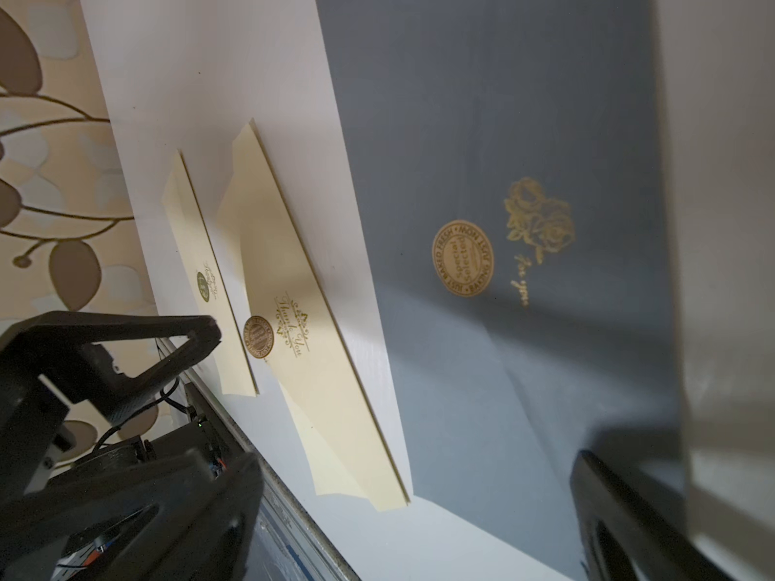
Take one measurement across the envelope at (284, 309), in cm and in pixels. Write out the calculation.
Actual size ≈ 22.0 cm
Opposite edges: (231, 180), (363, 496)
Apparent size = √((363 − 231)² + (496 − 180)²) = 342 px
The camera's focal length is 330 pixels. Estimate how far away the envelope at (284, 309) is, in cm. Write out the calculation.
Distance from the camera = focal length × actual size / apparent size = 330 × 22.0 / 342 = 21.2 cm
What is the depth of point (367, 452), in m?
0.193
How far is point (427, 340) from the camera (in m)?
0.138
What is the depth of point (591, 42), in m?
0.079
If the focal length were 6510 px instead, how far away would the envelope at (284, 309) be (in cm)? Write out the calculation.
Distance from the camera = focal length × actual size / apparent size = 6510 × 22.0 / 342 = 418.8 cm
